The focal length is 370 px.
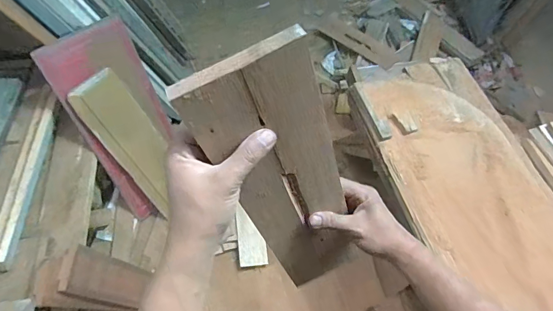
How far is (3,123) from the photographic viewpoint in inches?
46.65

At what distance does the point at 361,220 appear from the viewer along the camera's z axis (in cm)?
48.6

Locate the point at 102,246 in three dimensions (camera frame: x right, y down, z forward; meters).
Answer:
(-0.671, 0.350, 1.441)

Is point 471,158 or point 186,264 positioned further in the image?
point 471,158

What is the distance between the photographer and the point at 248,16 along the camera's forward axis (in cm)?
201.8

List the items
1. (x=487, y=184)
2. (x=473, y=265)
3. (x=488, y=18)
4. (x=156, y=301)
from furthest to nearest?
(x=488, y=18), (x=487, y=184), (x=473, y=265), (x=156, y=301)

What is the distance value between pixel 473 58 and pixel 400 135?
1.205 meters

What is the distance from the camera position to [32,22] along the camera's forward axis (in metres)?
1.071

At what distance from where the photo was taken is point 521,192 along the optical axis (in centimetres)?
100.1

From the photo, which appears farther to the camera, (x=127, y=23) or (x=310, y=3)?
(x=310, y=3)

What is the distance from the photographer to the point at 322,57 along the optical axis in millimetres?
1986

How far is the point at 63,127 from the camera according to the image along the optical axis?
1.302 m

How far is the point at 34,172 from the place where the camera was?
3.749 ft

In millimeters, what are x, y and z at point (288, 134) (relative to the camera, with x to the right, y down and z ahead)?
(11, -21, 369)

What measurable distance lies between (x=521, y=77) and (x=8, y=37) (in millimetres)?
2430

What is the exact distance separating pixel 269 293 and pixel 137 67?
3.191 ft

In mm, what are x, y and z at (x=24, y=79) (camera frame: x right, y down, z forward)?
(-896, -270, 1326)

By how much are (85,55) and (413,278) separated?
1.175 metres

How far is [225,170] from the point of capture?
1.096 ft

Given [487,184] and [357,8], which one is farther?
[357,8]

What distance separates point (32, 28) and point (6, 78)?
0.933 ft

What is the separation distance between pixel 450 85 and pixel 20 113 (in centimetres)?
138.5

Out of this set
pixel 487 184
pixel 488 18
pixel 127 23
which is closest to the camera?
pixel 487 184
